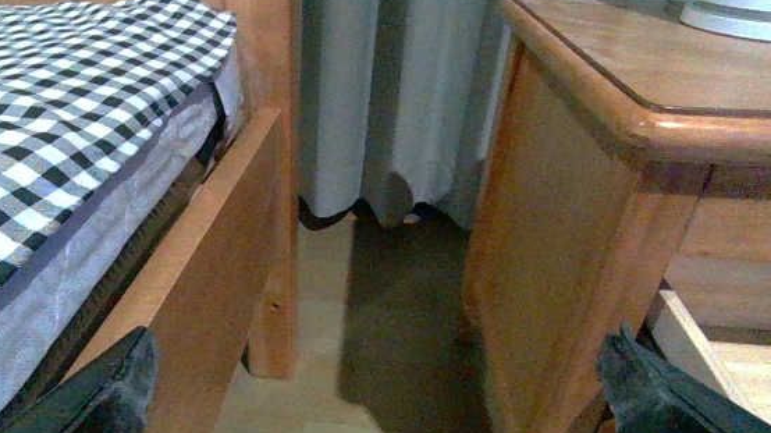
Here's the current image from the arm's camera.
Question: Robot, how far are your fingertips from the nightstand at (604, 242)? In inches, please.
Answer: 12.1 inches.

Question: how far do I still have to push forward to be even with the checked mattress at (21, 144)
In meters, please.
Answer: 0.149 meters.

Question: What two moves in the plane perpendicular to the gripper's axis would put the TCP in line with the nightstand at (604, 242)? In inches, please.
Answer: 6.8 inches to the right; 4.5 inches down.

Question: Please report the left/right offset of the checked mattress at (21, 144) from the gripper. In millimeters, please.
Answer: 140 millimeters to the left.

